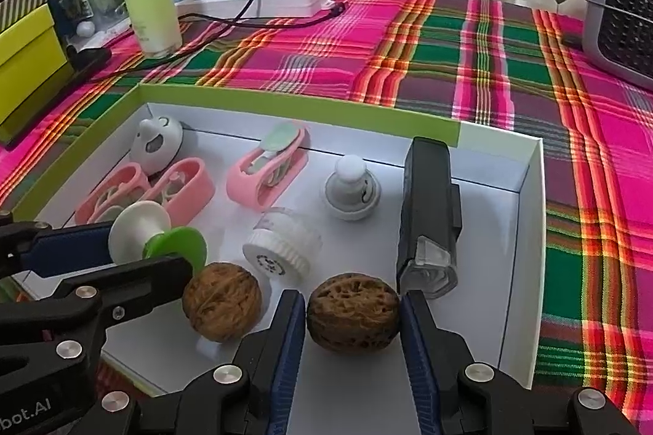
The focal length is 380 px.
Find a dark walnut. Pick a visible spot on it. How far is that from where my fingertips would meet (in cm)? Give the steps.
Where the fingertips would meet: at (352, 311), depth ~ 12.9 cm
Dark walnut: at (353, 312), depth ~ 11.1 cm
Ahead = object depth - fingertip depth = 11.1 - 12.9 = -1.8 cm
Right of the fingertips ~ 0.0 cm
Down from the fingertips ~ -0.5 cm
Straight-line distance = sqrt(ahead**2 + right**2 + down**2) = sqrt((-1.8)**2 + 0.0**2 + (-0.5)**2) = 1.9 cm
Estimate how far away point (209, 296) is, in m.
0.122
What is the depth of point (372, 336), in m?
0.111
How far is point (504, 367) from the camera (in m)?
0.115
